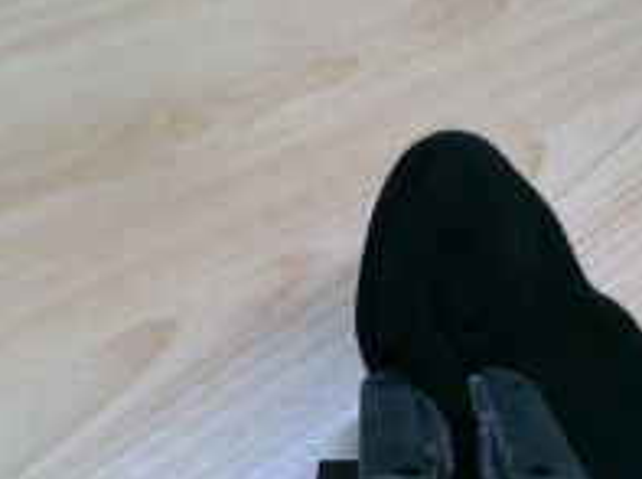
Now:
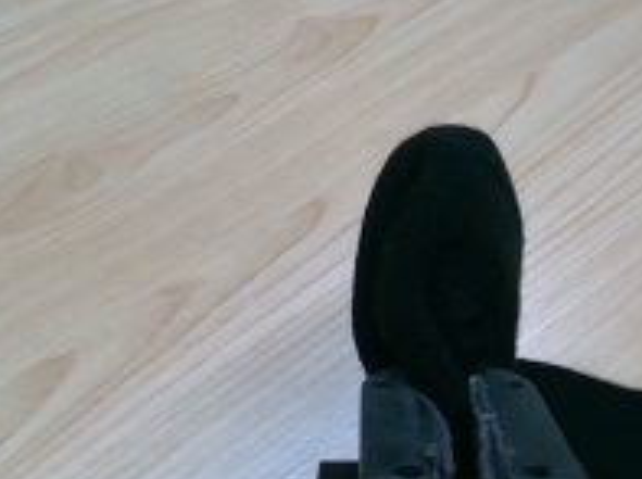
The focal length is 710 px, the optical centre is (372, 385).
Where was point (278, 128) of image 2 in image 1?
[404, 98]
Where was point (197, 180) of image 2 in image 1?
[316, 144]
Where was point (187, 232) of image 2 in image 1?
[306, 199]
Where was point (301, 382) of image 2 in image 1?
hidden
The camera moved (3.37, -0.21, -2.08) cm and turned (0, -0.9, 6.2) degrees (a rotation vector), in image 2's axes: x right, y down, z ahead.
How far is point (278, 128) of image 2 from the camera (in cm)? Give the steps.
Same point in image 1: (404, 98)
Lens distortion: small
Corrected for the turn = (404, 98) rotated by (0, 0.9, -6.2) degrees = (384, 95)
Disparity in x = 384 - 278 = 106 px
Pixels from centre = 384 - 372 = 12 px
Depth = (focal length · move right - pixels from centre · move ahead) / disparity = (710 · 3.37 - 12 · (-2.08)) / 106 = (2392.7 - (-24.96)) / 106 = 2417.66 / 106 = 22.8 cm
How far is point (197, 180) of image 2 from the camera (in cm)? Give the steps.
Same point in image 1: (316, 144)
Lens distortion: small
Corrected for the turn = (316, 144) rotated by (0, 0.9, -6.2) degrees = (302, 151)
Disparity in x = 302 - 197 = 105 px
Pixels from centre = 302 - 372 = -70 px
Depth = (focal length · move right - pixels from centre · move ahead) / disparity = (710 · 3.37 - (-70) · (-2.08)) / 105 = (2392.7 - 145.6) / 105 = 2247.1 / 105 = 21.4 cm
